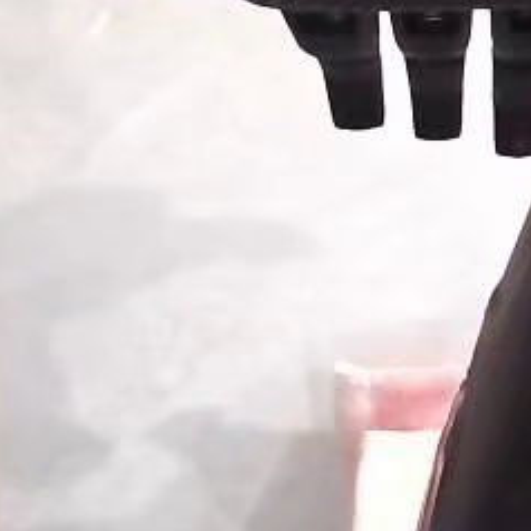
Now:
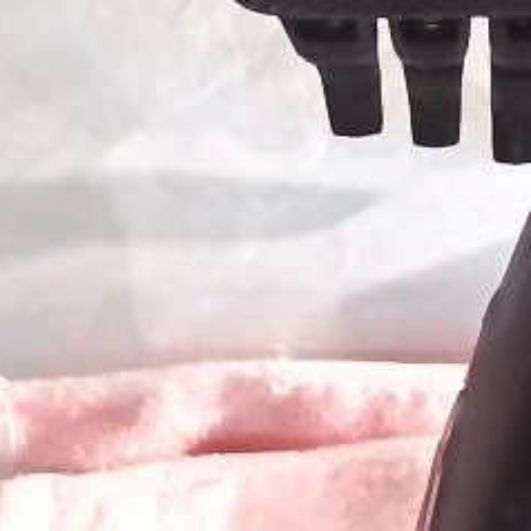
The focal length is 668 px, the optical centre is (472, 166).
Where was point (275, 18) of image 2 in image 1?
on the gripper
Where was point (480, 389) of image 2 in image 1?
on the gripper
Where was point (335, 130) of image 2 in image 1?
on the gripper
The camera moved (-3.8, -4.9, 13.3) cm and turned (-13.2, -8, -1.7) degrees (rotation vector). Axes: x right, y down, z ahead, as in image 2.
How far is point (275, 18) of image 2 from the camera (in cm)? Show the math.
In image 1: it moves with the camera, so can't triangulate
Depth by eye ~ 5.6 cm
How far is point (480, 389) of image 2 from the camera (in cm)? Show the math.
In image 1: it moves with the camera, so can't triangulate
Depth by eye ~ 8.5 cm
